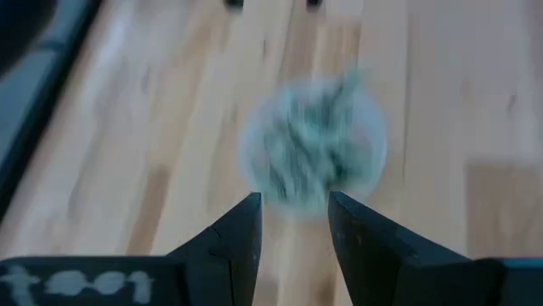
Q: what depth is the surface at <514, 14> at
A: about 24.0 cm
Q: need distance the surface at <122, 159> to the surface at <27, 225>
A: about 14.1 cm
Q: Camera-to-surface at <122, 159> range?
A: about 31.4 cm
Q: Judging from the image, how far is the surface at <161, 131> from the surface at <22, 242>?
A: about 20.7 cm
Q: ok so the surface at <319, 165> and the surface at <22, 242>, which one is further away from the camera in this shot
A: the surface at <22, 242>
Q: I want to know how far the surface at <161, 131> is from the camera.
A: about 31.2 cm
Q: How distant is the surface at <514, 14> from the surface at <194, 148>?
A: about 31.7 cm
